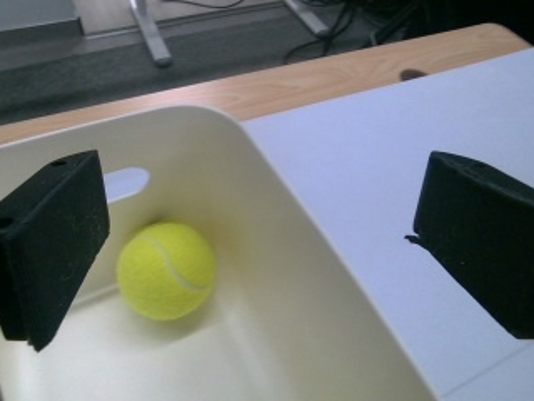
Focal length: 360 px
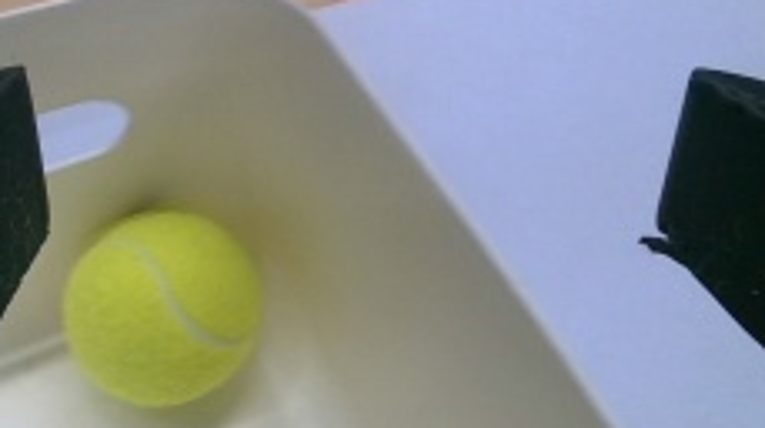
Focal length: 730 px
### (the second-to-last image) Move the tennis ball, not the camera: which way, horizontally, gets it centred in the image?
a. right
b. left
a

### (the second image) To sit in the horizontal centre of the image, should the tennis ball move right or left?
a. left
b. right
b

